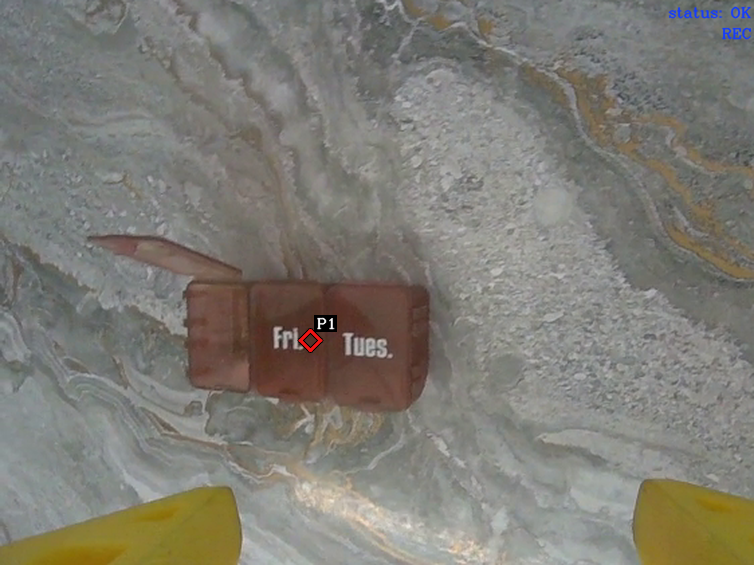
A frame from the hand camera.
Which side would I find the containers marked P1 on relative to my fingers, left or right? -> left
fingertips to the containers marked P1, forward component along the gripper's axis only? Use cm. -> around 7.8 cm
